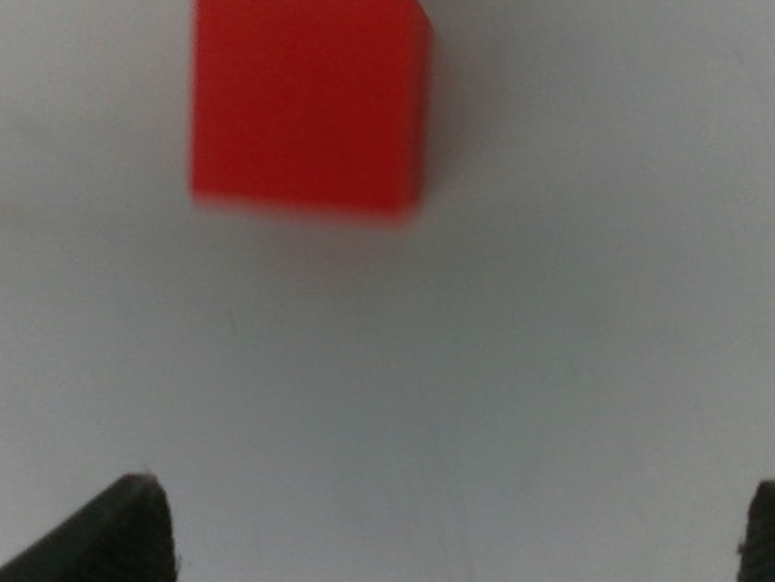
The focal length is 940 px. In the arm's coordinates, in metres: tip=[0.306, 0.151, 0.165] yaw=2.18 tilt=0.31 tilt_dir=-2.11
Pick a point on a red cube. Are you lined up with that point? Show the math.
Red cube: pixel (309, 107)
Spot straight below the gripper: (498, 363)
Gap right in the image ≈ -0.038 m
Gap up in the image ≈ 0.064 m
Image right, in the arm's axes = (cos(yaw), sin(yaw)) = (cos(2.18), sin(2.18)) = (-0.572, 0.820)
Image up, in the arm's axes = (-sin(yaw), cos(yaw)) = (-0.820, -0.572)
Move = gap right × image right + gap up × image up = -0.038 × (-0.572, 0.820) + 0.064 × (-0.820, -0.572) = (-0.031, -0.068) m
Goal = tip + move = (0.306, 0.151) + (-0.031, -0.068) = (0.275, 0.083) m
Distance to move = √((-0.031)² + (-0.068)²) = 0.075 m
Lined up (within 0.02 m)? 0.075 ≥ 0.02, so no
